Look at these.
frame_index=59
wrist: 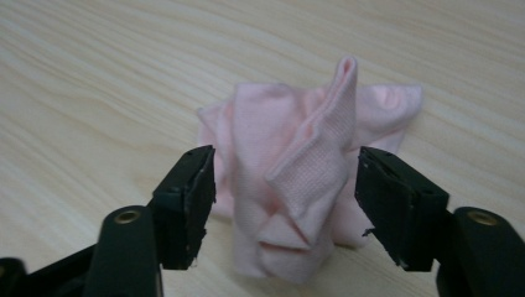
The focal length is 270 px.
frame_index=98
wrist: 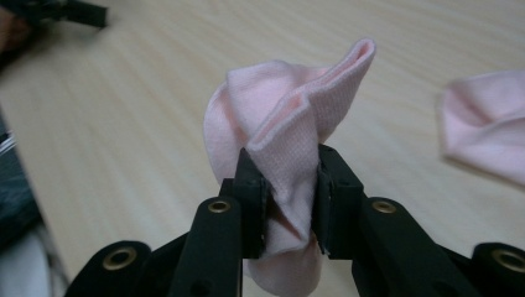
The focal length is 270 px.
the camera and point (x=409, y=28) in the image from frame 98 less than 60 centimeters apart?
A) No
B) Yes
B
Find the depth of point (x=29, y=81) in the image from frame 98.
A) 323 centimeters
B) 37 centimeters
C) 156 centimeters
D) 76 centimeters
B
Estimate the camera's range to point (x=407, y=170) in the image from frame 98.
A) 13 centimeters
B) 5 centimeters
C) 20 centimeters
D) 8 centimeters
C
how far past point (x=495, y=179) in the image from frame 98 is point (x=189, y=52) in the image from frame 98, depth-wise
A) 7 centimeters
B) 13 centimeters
B
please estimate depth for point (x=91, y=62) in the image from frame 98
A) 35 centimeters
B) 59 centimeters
A
